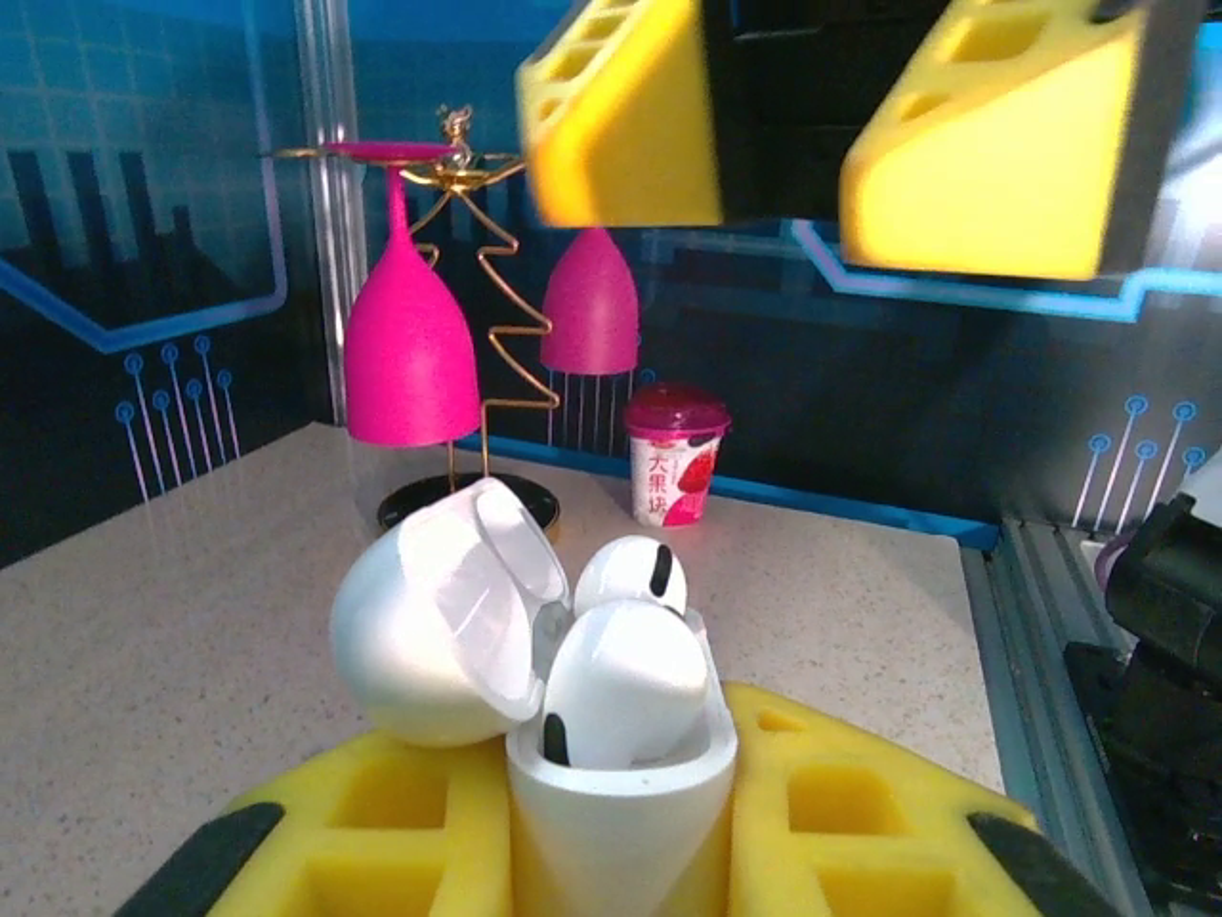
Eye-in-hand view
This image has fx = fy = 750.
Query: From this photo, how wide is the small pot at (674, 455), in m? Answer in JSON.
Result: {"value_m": 0.075}
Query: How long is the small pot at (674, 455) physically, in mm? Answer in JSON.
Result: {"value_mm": 126}
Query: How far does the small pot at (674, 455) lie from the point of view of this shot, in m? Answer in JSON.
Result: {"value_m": 0.626}
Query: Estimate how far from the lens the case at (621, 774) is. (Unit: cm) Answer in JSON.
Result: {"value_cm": 6.0}
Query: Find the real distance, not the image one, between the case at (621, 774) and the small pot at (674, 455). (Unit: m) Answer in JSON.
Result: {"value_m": 0.569}
